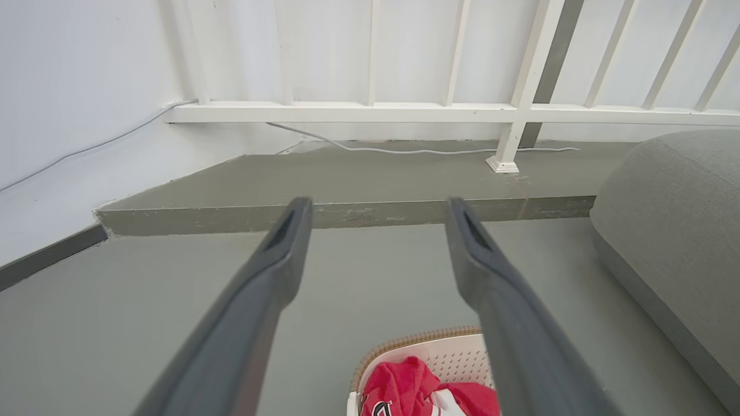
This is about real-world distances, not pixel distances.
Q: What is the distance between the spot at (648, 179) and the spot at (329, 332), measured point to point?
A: approx. 63.0 cm
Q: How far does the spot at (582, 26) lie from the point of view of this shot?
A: approx. 90.7 cm
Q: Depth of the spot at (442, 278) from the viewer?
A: approx. 71.1 cm
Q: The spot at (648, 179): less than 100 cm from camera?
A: yes
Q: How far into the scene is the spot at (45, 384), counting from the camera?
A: approx. 49.5 cm
